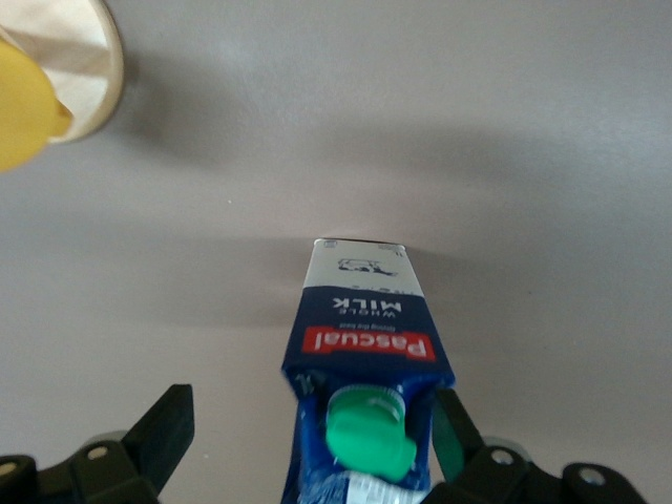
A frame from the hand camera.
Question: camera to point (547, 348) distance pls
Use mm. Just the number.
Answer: 370

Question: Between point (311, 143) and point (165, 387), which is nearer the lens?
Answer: point (311, 143)

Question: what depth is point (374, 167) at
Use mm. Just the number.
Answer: 326

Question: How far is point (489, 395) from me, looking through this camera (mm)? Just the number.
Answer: 387

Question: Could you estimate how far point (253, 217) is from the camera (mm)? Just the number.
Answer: 342

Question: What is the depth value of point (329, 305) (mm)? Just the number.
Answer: 218

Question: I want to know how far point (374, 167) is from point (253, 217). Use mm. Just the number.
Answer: 108

